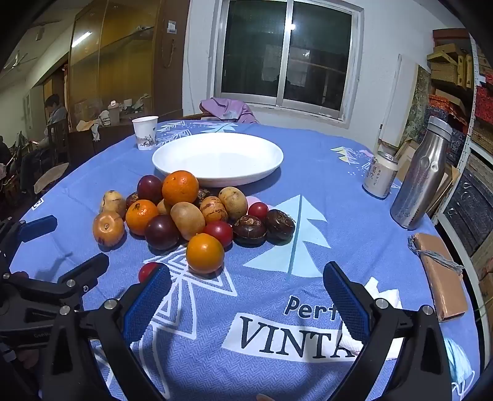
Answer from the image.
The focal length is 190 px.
Should the operator aim the camera further left or right to push the white paper cup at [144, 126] out of the frame sooner?
a) right b) left
Answer: a
A shout from the camera bounces off each object. Which of the white paper cup or the dark purple fruit at [249, 230] sends its echo back quicker?
a) the dark purple fruit b) the white paper cup
Answer: a
Which half, top or bottom, does the white paper cup occupy after the frame is given a three-quarter turn clockwise?
a) top b) bottom
Answer: b
